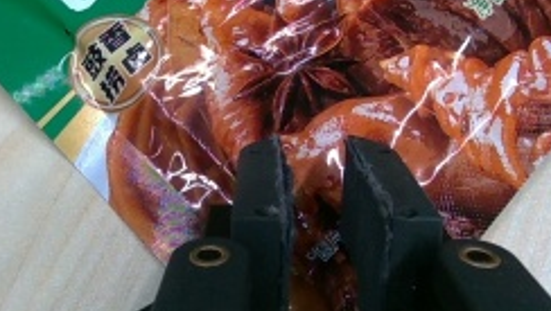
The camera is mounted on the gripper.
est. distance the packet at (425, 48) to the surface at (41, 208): 10.1 cm.
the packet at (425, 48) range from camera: 12.2 cm.
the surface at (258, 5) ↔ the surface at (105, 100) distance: 4.6 cm.
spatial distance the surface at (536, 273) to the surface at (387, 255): 5.8 cm.
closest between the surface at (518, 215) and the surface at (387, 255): The surface at (387, 255).
